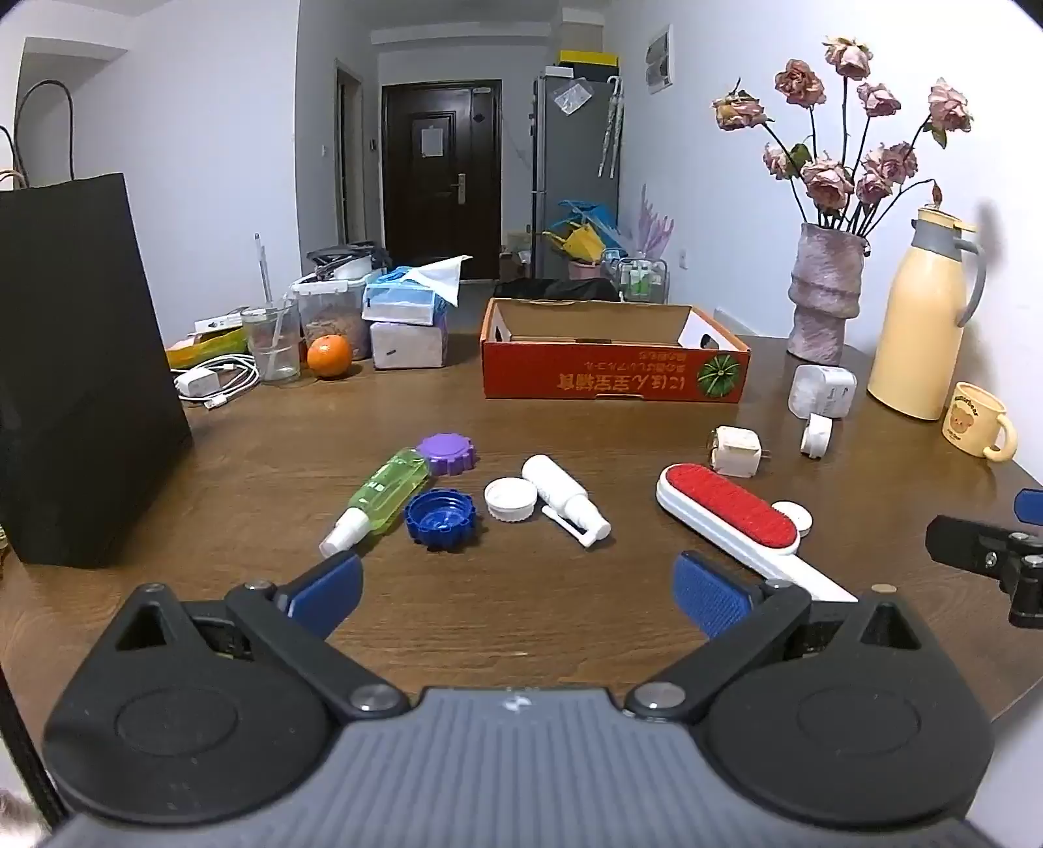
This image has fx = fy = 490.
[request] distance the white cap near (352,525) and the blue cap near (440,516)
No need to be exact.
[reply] My estimate is 7 cm.
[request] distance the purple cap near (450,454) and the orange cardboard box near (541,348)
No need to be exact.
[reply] My estimate is 18 cm.
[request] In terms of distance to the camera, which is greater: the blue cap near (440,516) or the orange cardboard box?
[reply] The more distant is the orange cardboard box.
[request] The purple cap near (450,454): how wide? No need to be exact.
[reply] 5 cm
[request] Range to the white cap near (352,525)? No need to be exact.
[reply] It's about 34 cm away.
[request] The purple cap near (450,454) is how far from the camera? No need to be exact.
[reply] Its depth is about 44 cm.
